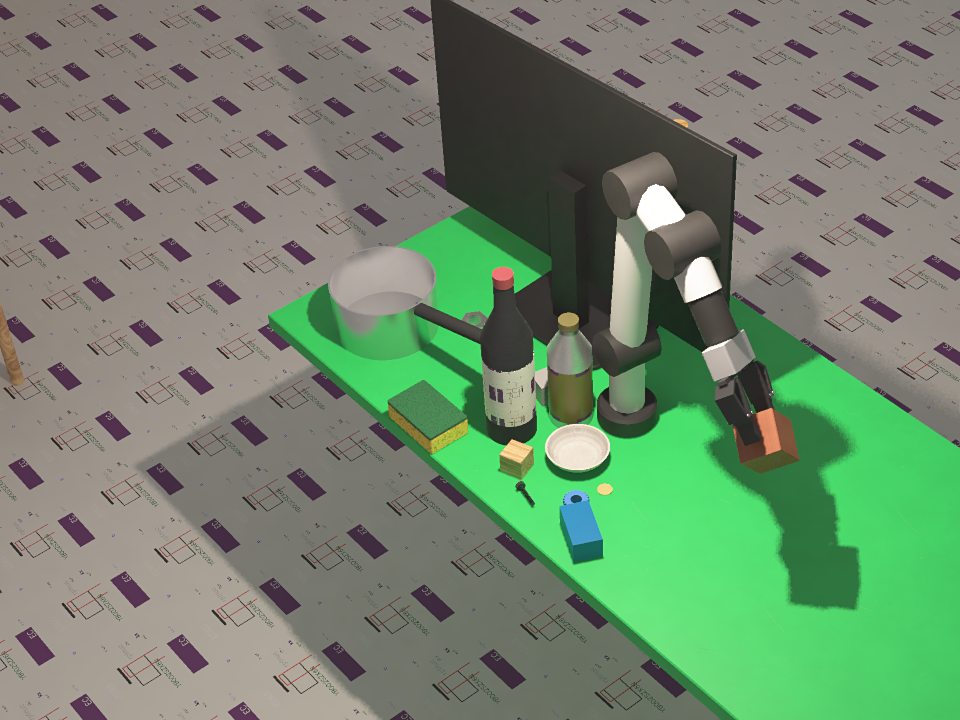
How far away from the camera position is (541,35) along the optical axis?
4777mm

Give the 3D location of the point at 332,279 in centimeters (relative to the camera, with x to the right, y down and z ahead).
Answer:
(-23.3, -12.7, 287.9)

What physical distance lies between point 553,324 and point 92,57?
7.744 feet

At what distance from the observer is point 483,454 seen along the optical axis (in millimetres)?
2698

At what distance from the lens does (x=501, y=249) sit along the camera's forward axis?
304.9cm

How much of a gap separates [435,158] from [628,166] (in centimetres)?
204.9

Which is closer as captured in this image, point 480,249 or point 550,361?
point 550,361

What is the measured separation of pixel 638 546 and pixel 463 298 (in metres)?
0.60

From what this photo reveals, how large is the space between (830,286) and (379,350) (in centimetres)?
146.4

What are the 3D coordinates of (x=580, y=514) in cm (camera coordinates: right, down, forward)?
(14.0, 21.6, 255.3)

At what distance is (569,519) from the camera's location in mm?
2547

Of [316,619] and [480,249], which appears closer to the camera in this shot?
[480,249]

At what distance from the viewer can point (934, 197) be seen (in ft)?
13.73

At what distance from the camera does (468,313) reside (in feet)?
9.52

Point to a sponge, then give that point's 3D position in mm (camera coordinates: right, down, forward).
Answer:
[427, 416], at (-78, 84, 2713)

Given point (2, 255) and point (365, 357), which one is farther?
point (2, 255)

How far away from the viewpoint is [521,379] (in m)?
2.62

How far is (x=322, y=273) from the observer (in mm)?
4105
